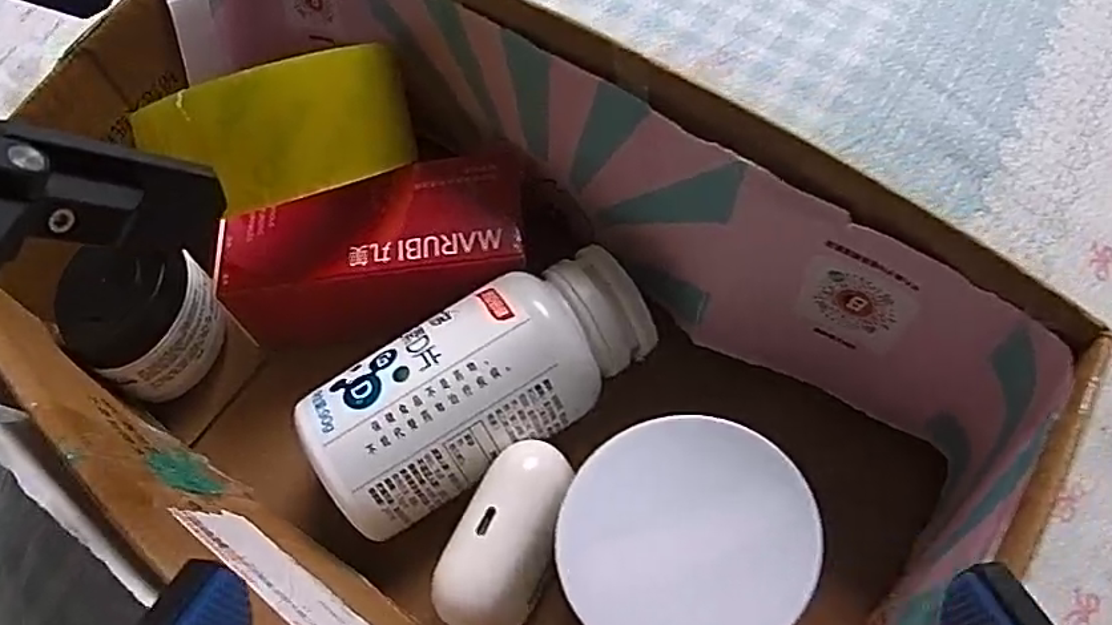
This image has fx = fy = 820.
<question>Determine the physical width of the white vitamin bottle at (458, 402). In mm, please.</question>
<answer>Around 44 mm, I'd say.</answer>
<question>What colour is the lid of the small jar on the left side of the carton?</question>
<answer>Black</answer>
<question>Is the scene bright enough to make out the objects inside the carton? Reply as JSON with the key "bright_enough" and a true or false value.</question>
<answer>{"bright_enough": true}</answer>
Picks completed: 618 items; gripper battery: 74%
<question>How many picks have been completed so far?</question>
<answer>618 items</answer>
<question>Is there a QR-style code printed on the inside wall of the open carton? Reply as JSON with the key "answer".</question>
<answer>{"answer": "yes"}</answer>
